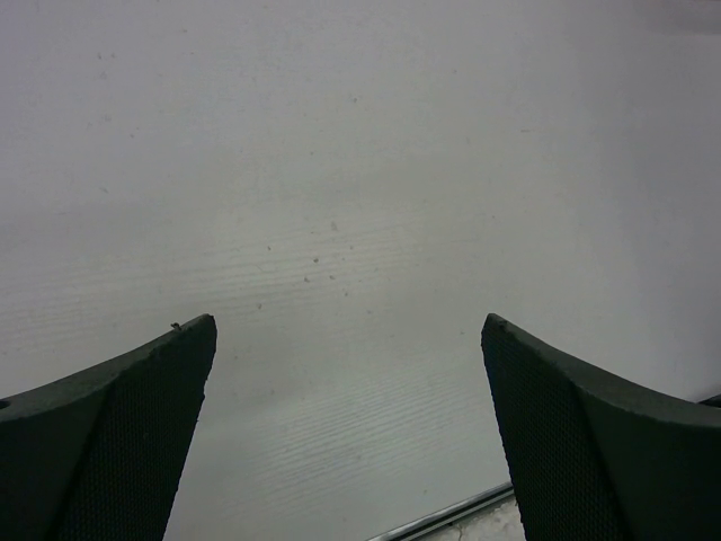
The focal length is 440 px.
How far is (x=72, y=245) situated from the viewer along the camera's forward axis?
0.852ft

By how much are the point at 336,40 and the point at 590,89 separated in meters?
0.26

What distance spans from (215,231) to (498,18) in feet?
1.08

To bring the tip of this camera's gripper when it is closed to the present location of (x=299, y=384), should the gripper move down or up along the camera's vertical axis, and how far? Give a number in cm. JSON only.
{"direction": "down", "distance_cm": 4.8}

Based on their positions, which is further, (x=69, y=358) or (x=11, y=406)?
(x=69, y=358)

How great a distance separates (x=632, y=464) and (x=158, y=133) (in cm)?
31.0

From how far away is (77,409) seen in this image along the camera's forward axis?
3.04 inches

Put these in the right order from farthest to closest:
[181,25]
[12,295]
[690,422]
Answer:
1. [181,25]
2. [12,295]
3. [690,422]

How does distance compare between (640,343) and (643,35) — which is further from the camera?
(643,35)

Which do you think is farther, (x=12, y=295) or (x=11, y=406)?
(x=12, y=295)

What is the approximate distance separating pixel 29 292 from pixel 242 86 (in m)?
0.19

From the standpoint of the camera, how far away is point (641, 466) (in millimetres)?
65

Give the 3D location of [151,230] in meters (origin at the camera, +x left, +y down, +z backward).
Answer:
(0.137, -0.028, -0.276)

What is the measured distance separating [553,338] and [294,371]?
0.21m

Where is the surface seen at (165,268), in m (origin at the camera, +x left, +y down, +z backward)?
(0.127, -0.003, -0.274)

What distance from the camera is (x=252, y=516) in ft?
0.86

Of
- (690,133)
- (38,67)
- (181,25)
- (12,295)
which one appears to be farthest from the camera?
(690,133)

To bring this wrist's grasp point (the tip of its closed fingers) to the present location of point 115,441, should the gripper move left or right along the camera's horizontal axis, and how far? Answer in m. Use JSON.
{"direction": "left", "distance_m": 0.044}

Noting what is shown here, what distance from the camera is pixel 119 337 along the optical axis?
0.26 metres

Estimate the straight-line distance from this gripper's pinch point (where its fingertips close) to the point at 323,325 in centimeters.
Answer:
15.2

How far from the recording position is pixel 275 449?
27.3cm

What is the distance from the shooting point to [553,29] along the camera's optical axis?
430mm

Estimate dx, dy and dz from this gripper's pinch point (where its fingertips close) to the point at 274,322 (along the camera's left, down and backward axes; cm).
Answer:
(5.3, 0.8, -14.0)

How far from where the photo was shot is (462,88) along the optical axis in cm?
37.7

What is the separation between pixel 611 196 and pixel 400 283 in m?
0.24

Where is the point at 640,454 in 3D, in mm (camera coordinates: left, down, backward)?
(-41, 27, -66)

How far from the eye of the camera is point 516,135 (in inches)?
15.21
